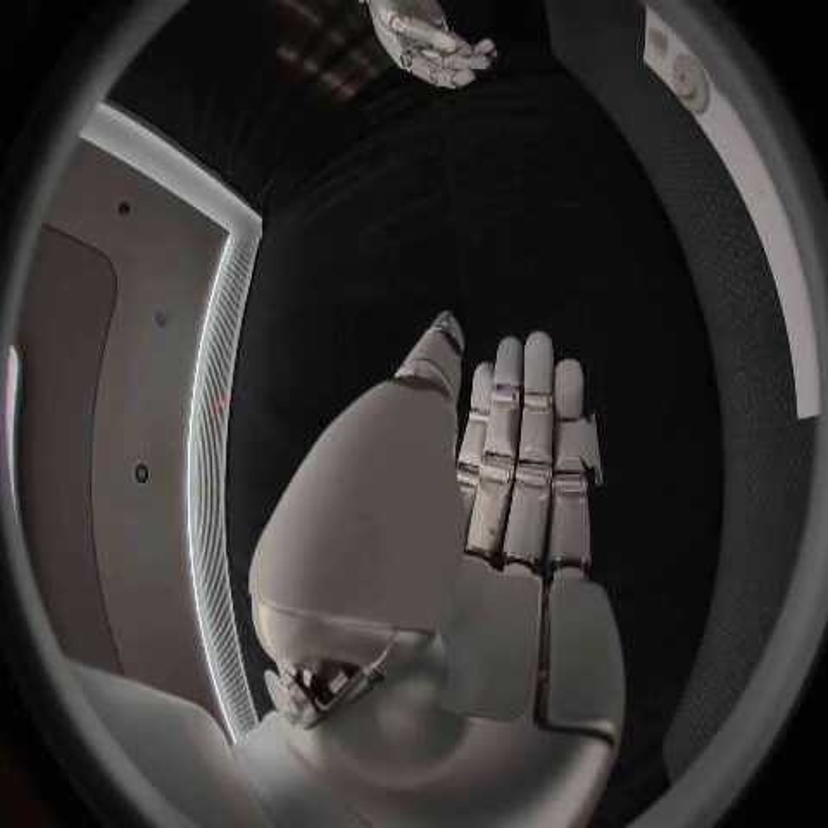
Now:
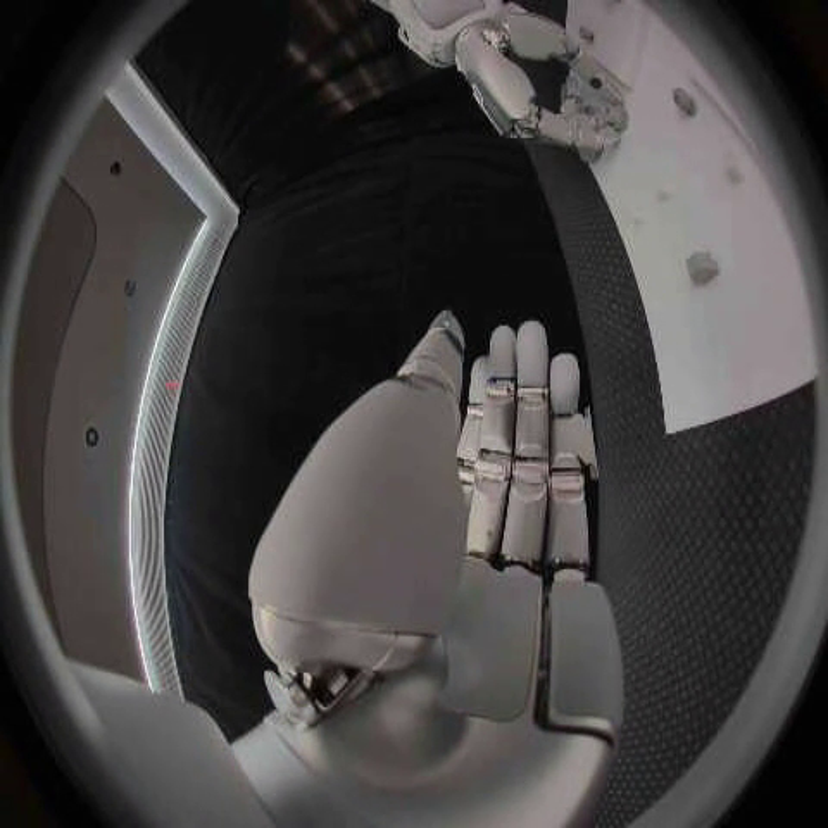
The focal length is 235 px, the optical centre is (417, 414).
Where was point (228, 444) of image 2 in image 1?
[284, 454]
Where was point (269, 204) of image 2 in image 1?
[292, 205]
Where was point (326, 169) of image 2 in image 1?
[345, 156]
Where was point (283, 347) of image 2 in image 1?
[332, 344]
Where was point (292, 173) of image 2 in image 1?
[310, 169]
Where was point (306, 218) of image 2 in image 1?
[333, 208]
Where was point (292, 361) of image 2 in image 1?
[343, 357]
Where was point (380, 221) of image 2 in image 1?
[416, 193]
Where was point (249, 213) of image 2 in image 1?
[272, 217]
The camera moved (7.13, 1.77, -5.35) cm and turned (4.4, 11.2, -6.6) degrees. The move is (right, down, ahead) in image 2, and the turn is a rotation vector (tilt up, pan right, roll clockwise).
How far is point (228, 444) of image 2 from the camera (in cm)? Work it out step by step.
Match in image 1: (284, 454)
Lens distortion: too large to triangulate
Depth: about 71.0 cm
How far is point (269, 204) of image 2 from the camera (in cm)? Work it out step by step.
Match in image 1: (292, 205)
Lens distortion: too large to triangulate
Depth: about 111.4 cm
